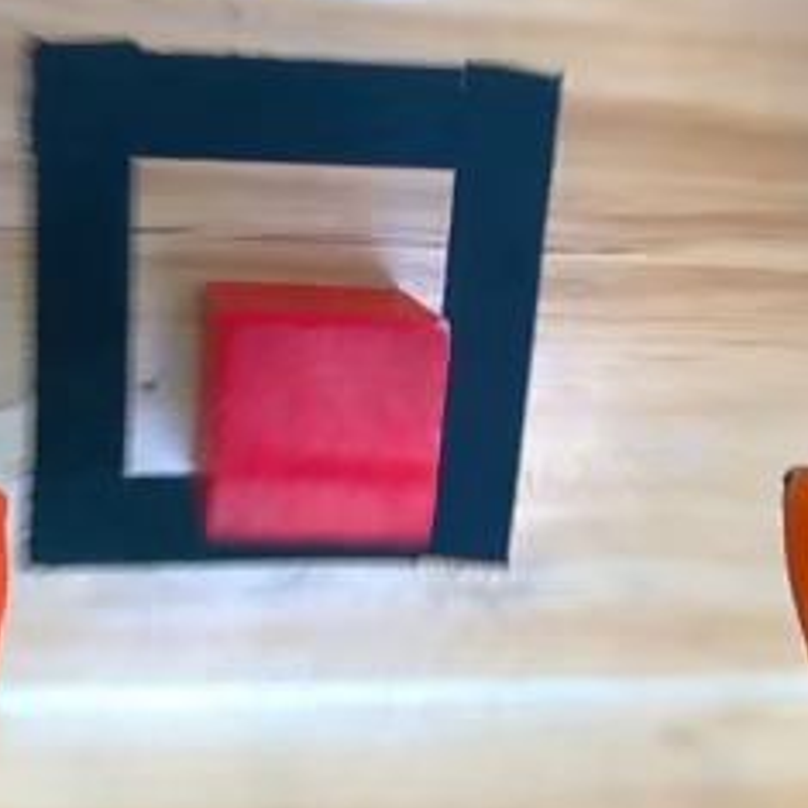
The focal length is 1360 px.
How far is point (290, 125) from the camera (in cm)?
26.0
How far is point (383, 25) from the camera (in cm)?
25.7
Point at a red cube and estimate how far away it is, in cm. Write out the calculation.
Position in the image: (321, 376)
Endpoints: (203, 411), (440, 420)
Size in the image = sqrt((440 - 203)**2 + (420 - 411)**2) = 237 px
Real size ~ 4.1 cm
Distance from the camera = focal length * real size / size in the image = 1360 * 4.1 / 237 = 23.5 cm
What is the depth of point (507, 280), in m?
0.28
